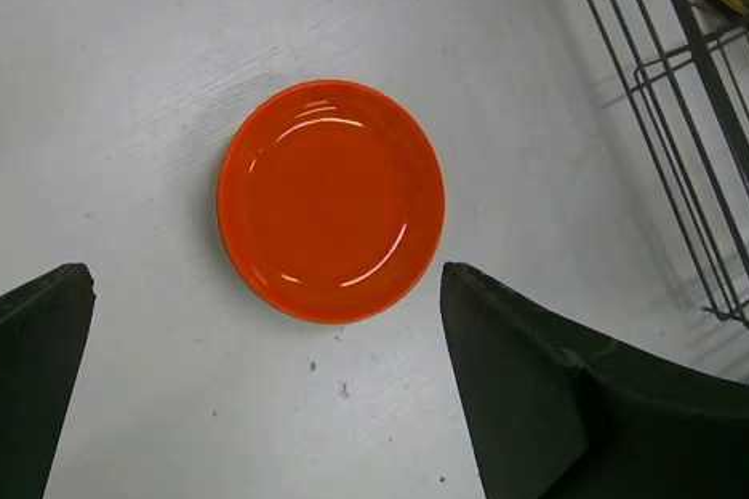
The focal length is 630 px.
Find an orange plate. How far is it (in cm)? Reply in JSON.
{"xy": [330, 183], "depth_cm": 40.5}
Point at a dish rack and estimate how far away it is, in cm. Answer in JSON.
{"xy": [706, 82], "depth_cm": 38.4}
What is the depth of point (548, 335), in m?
0.096
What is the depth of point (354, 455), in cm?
41.7
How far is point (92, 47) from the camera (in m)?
0.385
